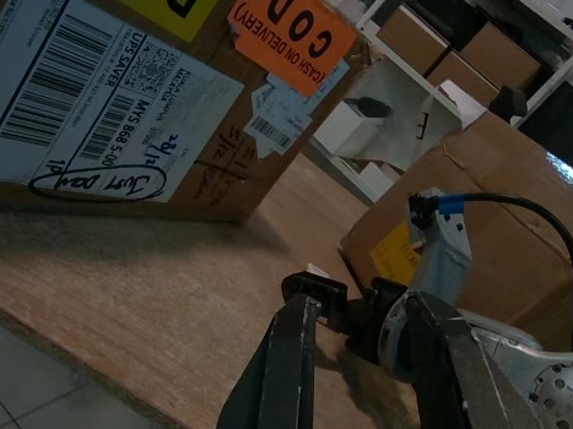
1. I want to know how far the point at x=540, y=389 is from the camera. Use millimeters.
256 millimeters.
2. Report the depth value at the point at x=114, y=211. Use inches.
12.1 inches.
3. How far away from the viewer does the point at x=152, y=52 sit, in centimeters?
25.0 centimeters.
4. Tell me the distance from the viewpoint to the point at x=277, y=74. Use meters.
0.330 meters.
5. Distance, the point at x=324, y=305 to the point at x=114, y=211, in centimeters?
15.1 centimeters.
